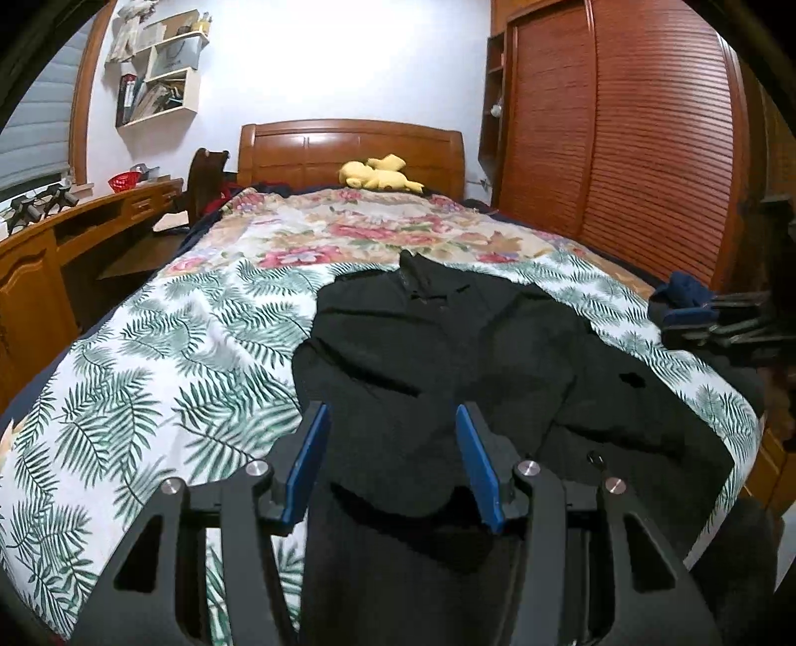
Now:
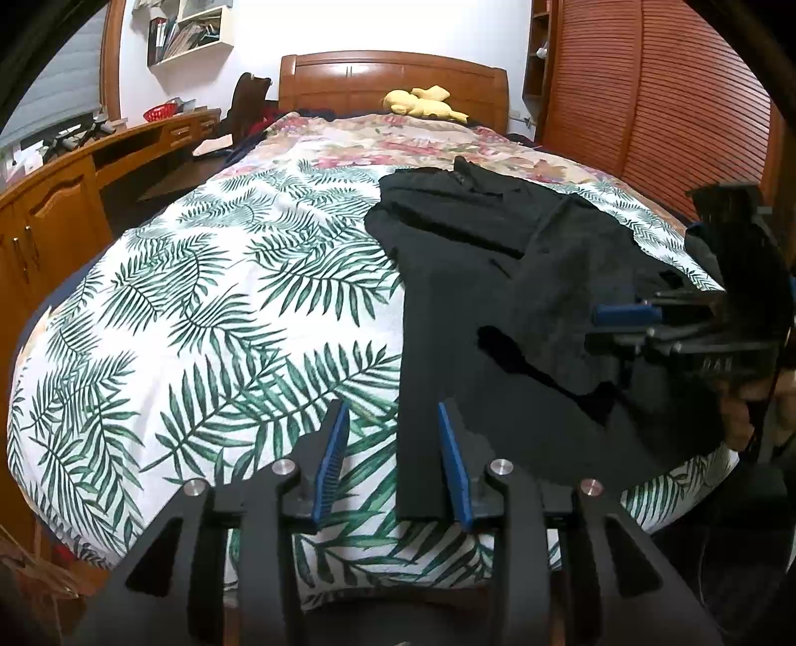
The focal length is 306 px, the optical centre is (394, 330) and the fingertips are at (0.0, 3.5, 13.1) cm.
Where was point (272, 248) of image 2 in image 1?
[198, 404]
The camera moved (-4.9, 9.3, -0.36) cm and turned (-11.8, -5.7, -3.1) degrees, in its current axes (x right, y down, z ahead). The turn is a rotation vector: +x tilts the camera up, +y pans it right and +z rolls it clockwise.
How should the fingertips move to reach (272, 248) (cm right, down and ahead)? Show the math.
In image 1: (198, 404)
Lens distortion: too large to triangulate
Depth ≈ 29.0 cm
Right of the camera ≈ -12.6 cm
Down from the camera ≈ -8.5 cm
From the fingertips = (right, down, depth) − fingertips = (-12.6, -8.5, 29.0) − (0.0, 3.5, 13.1) = (-12.6, -12.0, 15.9) cm
Is that point where the fingertips would close? no
